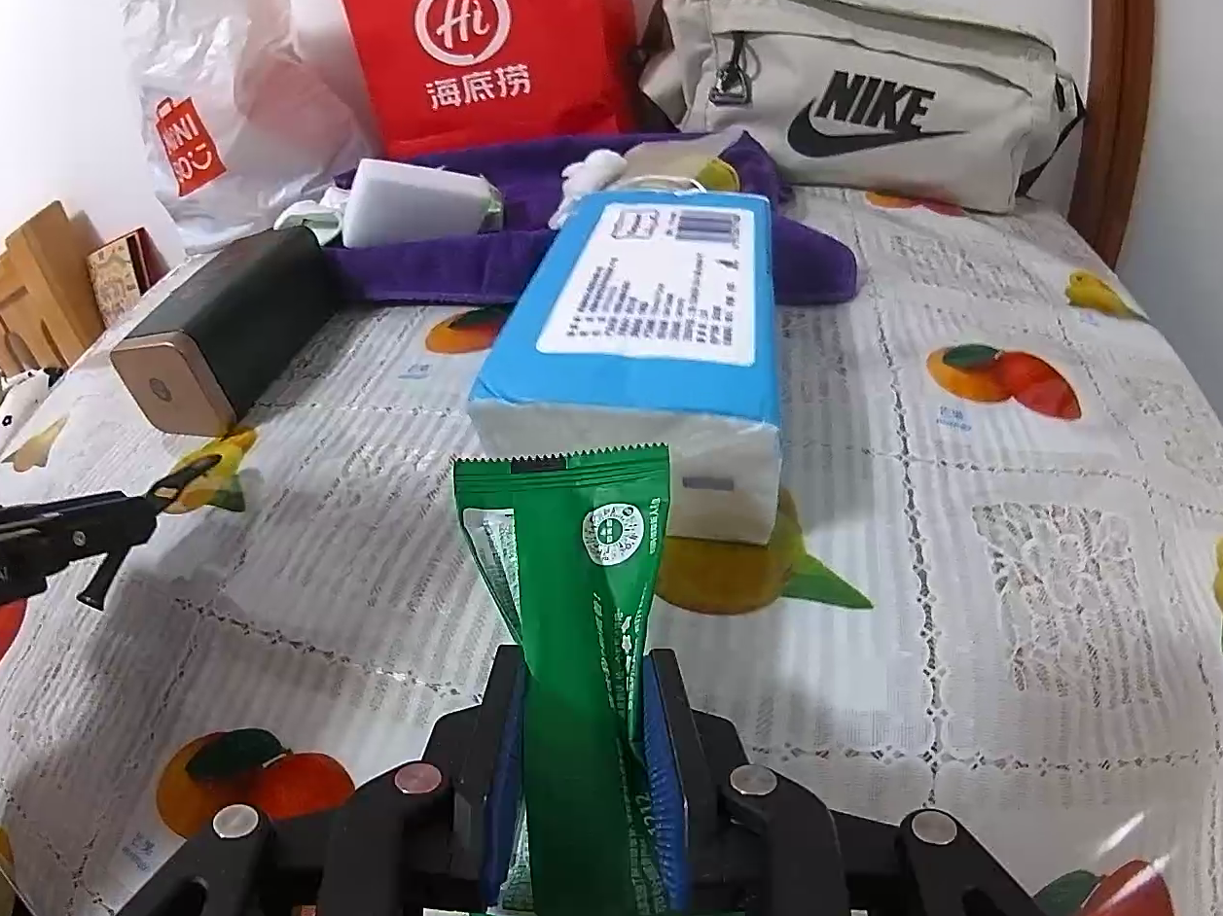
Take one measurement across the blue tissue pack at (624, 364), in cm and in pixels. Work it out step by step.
True size ≈ 8.4 cm
Opposite edges: (486, 361), (777, 369)
Apparent size = √((777 - 486)² + (369 - 361)²) = 291 px
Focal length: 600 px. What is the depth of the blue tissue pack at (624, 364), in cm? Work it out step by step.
Distance = focal length · true size / apparent size = 600 · 8.4 / 291 = 17.3 cm
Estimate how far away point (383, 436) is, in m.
0.25
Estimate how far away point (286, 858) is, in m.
0.06
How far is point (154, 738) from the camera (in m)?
0.16
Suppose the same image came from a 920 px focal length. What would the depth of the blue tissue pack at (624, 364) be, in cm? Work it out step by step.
Distance = focal length · true size / apparent size = 920 · 8.4 / 291 = 26.6 cm
